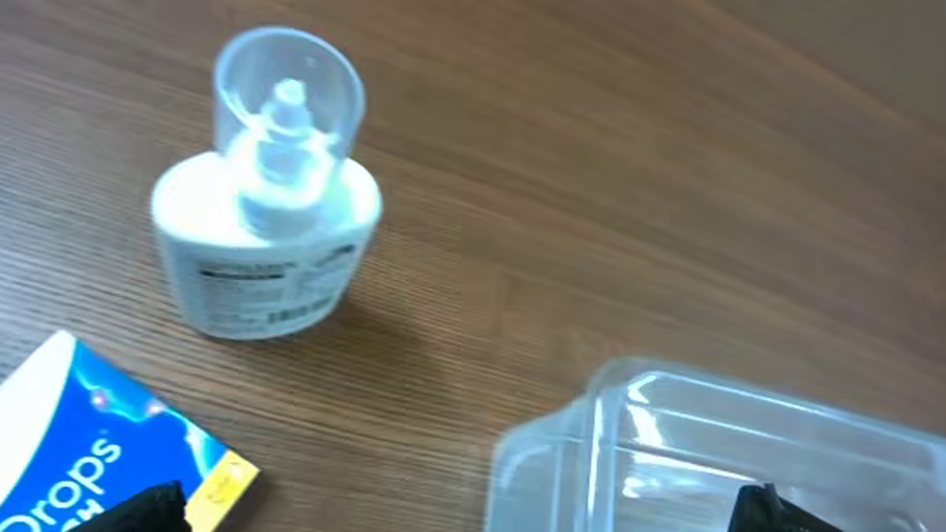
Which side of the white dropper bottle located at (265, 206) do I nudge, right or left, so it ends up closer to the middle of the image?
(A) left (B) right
(A)
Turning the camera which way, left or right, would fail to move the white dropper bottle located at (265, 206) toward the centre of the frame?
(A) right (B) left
(A)
